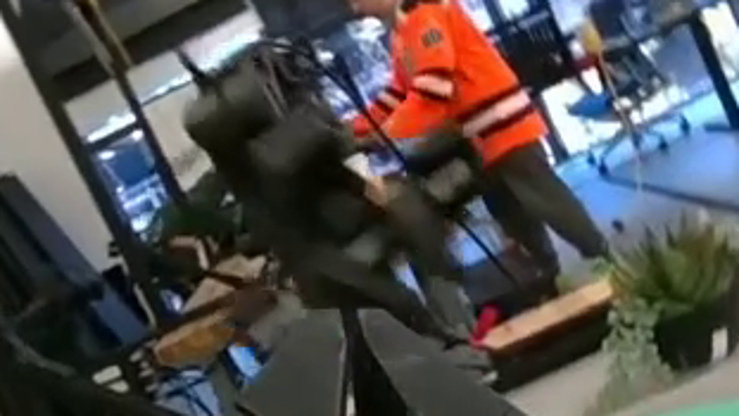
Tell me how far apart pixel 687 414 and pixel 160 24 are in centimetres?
462.7

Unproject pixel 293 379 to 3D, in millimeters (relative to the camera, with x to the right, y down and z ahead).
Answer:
(-8, 18, 83)

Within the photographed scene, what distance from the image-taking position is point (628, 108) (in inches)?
175.08

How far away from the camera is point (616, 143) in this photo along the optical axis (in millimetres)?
4504

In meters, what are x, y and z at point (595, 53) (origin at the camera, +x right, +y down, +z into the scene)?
(1.185, -0.819, 4.255)

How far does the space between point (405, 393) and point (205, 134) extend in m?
0.442

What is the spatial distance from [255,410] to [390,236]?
0.415 meters

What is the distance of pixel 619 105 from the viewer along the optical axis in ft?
14.567

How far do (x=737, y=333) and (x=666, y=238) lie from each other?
0.094m

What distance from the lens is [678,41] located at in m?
4.425

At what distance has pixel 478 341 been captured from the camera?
2.690 ft

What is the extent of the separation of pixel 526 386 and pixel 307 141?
1.279ft

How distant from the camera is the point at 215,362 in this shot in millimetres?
1722

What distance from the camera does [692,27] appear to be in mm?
4419

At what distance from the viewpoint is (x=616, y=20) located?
14.408 feet

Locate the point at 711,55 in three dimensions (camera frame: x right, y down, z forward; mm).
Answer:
(1883, -842, 4495)

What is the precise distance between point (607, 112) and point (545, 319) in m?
3.842

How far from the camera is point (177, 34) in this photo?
472.9 centimetres
